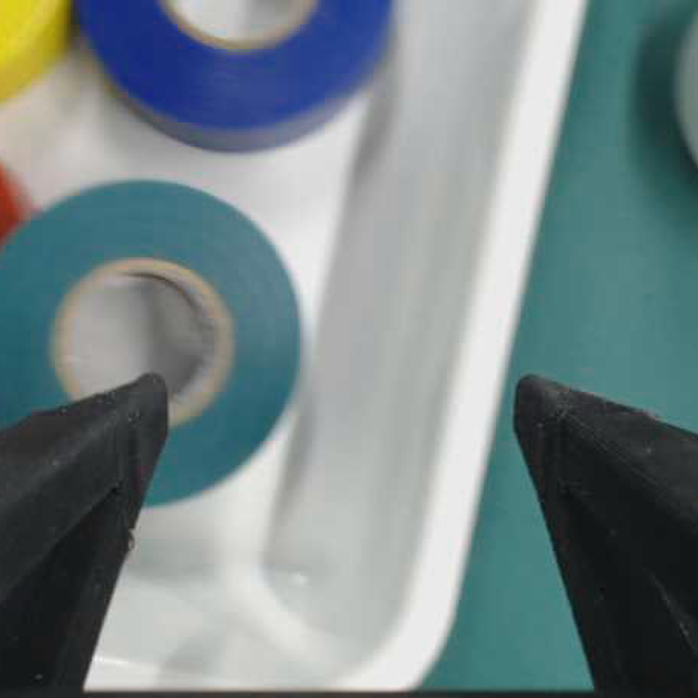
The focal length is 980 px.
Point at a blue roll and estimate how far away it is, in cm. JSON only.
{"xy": [218, 95], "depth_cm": 21.9}
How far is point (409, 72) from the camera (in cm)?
23.9
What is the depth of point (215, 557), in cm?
22.8
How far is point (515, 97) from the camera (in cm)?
19.9
